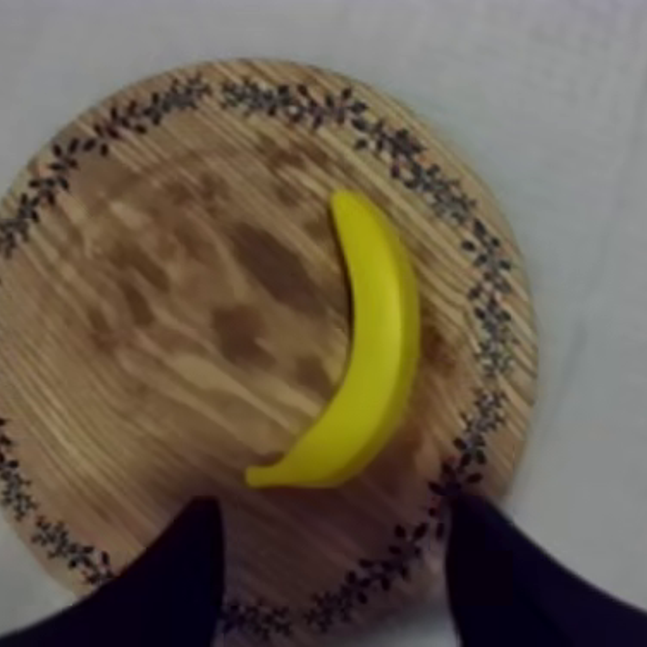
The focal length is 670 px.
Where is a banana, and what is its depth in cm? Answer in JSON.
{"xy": [346, 436], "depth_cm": 33.3}
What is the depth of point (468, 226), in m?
0.349
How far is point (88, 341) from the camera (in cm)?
37.9
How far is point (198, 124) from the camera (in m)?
0.374
